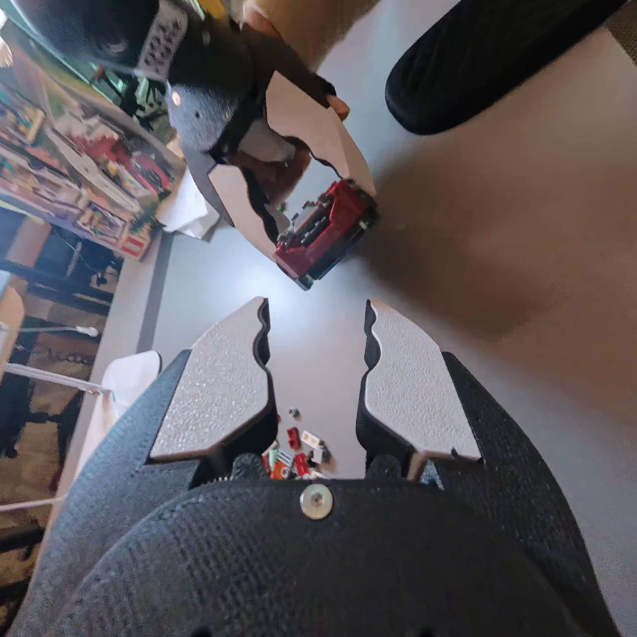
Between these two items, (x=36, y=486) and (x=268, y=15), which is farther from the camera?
(x=36, y=486)

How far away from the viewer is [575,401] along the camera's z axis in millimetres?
148

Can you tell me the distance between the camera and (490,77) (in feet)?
0.720

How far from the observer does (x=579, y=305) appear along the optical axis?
0.160 metres

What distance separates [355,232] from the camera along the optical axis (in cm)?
12.1

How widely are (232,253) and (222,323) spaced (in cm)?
29.7

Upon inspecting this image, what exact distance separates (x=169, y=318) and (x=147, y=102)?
4.603m

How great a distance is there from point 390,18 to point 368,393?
0.497 m

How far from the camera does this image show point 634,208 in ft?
0.524

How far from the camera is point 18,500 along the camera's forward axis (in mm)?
2269

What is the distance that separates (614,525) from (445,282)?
155 millimetres

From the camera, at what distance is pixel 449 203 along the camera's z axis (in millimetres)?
224

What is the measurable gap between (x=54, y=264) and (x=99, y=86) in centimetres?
294.1

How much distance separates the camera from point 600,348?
14.9 cm

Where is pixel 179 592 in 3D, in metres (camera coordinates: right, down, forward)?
(-0.020, 0.040, 0.039)

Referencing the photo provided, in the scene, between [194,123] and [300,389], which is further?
[300,389]

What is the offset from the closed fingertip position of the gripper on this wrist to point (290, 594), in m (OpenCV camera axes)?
(-0.004, 0.049, -0.105)

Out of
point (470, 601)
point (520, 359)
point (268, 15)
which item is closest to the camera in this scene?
point (470, 601)

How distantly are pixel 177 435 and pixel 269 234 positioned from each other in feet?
0.519

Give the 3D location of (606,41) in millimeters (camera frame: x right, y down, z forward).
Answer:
(212, -204, 196)

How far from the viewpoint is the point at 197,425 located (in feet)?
0.221

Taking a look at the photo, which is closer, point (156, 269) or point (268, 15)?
point (268, 15)

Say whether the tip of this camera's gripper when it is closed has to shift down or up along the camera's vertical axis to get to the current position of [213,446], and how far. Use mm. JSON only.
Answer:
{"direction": "down", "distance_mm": 39}

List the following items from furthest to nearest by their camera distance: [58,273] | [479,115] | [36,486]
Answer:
1. [36,486]
2. [58,273]
3. [479,115]

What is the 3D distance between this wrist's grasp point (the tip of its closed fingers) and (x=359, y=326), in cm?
9.8

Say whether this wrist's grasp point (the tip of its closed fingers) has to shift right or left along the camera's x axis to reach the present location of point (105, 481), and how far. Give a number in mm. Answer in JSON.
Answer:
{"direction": "left", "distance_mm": 44}

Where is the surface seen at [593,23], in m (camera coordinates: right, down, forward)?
(0.206, -0.222, 0.201)
